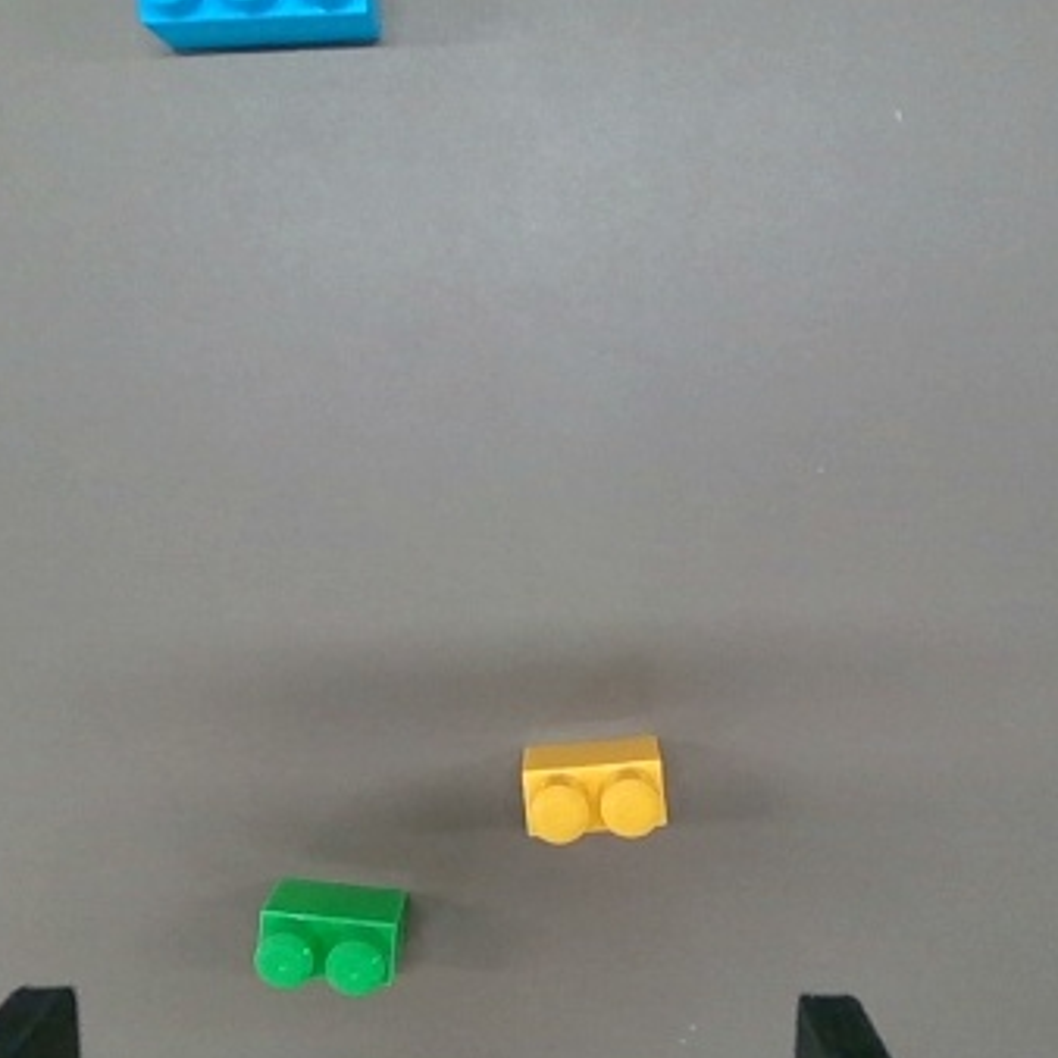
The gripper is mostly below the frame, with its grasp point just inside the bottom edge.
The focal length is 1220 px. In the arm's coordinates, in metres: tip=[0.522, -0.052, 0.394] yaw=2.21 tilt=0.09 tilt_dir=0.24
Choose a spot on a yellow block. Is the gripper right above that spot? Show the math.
Yellow block: at (599, 790)
Spot straight below the gripper: (530, 546)
Error right in the image: about 0.030 m
Error up in the image: about -0.105 m
Image right, in the arm's axes = (cos(yaw), sin(yaw)) = (cos(2.21), sin(2.21)) = (-0.597, 0.803)
Image up, in the arm's axes = (-sin(yaw), cos(yaw)) = (-0.803, -0.597)
Move = error right * image right + error up * image up = 0.030 * (-0.597, 0.803) + (-0.105) * (-0.803, -0.597) = (0.066, 0.087) m
Goal = tip + move = (0.522, -0.052) + (0.066, 0.087) = (0.588, 0.035) m
Length of the move = sqrt(0.066^2 + 0.087^2) = 0.109 m
Lined up (within 0.02 m)? 0.109 >= 0.02, so no
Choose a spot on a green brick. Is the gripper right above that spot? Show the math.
Green brick: at (333, 937)
Spot straight below the gripper: (530, 546)
Error right in the image: about -0.087 m
Error up in the image: about -0.164 m
Image right, in the arm's axes = (cos(yaw), sin(yaw)) = (cos(2.21), sin(2.21)) = (-0.597, 0.803)
Image up, in the arm's axes = (-sin(yaw), cos(yaw)) = (-0.803, -0.597)
Move = error right * image right + error up * image up = -0.087 * (-0.597, 0.803) + (-0.164) * (-0.803, -0.597) = (0.184, 0.028) m
Goal = tip + move = (0.522, -0.052) + (0.184, 0.028) = (0.706, -0.024) m
Length of the move = sqrt(0.184^2 + 0.028^2) = 0.186 m
Lined up (within 0.02 m)? 0.186 >= 0.02, so no
